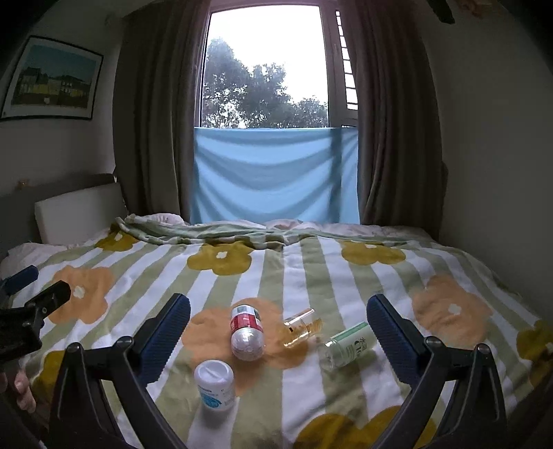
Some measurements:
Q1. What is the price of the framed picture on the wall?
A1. The photo cannot show that.

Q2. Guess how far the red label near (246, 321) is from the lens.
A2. Somewhere near 38.2 cm.

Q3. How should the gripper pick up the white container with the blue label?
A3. It should close gently around the sides of the container and lift it slowly, keeping it steady.

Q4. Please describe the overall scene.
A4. The photo shows a bedroom with a bed covered by a striped, flowered bedspread, on which several small containers are lying or standing. Behind the bed is a tall window with dark curtains and a blue cloth across its lower part, and a framed picture hangs on the wall to the left. Dark gripper fingers are visible in the foreground.

